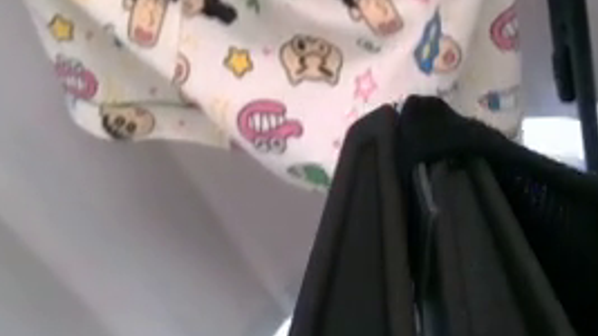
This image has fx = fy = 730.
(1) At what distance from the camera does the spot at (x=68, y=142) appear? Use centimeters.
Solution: I'd say 99.9 centimeters.
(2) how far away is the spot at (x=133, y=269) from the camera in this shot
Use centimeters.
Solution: I'd say 114.6 centimeters.
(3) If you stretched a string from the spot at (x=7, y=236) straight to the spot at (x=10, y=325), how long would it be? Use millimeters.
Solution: Somewhere around 155 millimeters.
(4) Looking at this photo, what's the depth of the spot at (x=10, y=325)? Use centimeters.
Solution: Looks like 109.1 centimeters.
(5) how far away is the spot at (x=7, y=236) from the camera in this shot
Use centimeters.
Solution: 102.2 centimeters from the camera.
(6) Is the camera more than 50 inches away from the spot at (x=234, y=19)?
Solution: no
